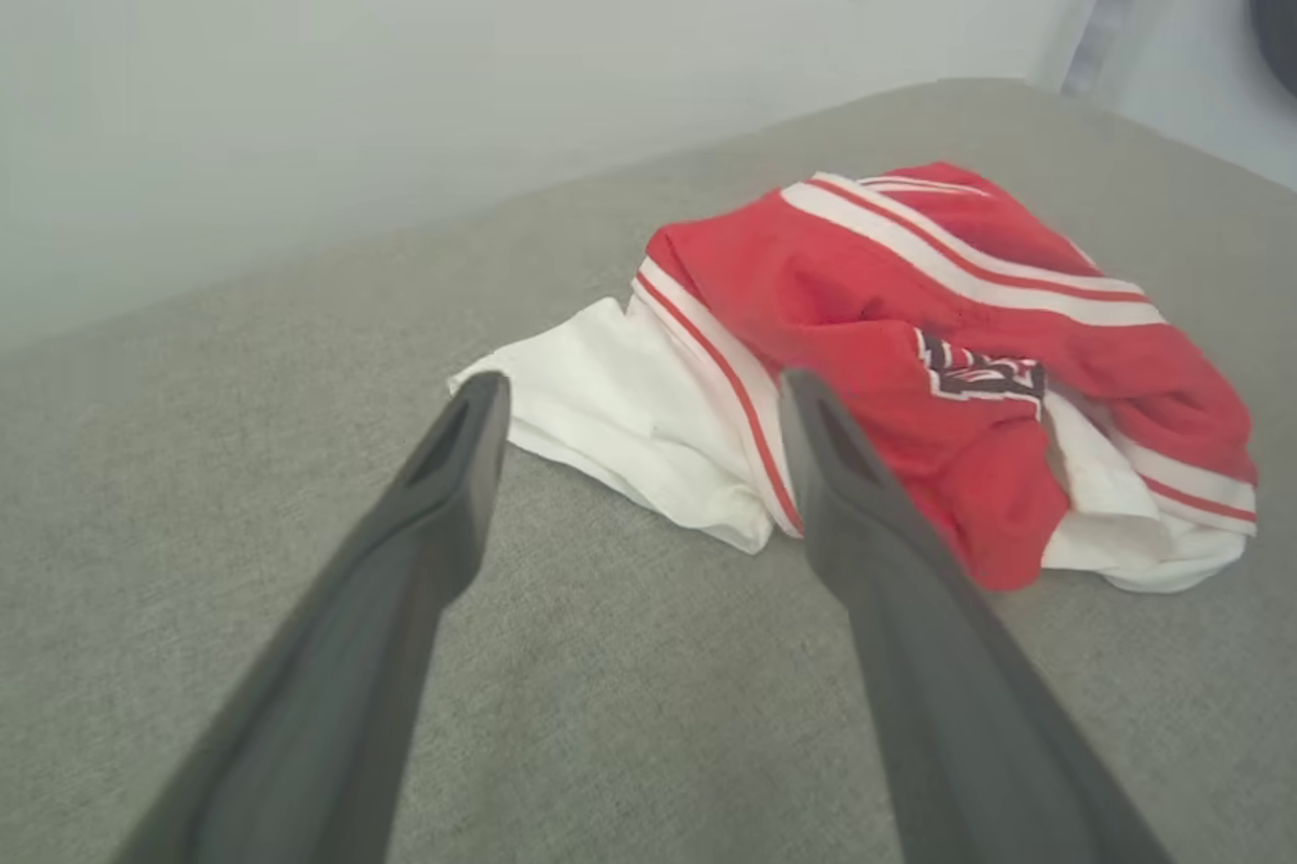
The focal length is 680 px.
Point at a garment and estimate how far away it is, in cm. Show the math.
Position in the image: (1049, 411)
Endpoints: (579, 315), (1248, 420)
Apparent size = √((1248 - 579)² + (420 - 315)²) = 677 px
True size ≈ 24.0 cm
Distance = focal length · true size / apparent size = 680 · 24.0 / 677 = 24.1 cm
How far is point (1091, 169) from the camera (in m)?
0.444
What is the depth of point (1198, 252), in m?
0.378
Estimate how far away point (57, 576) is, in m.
0.210
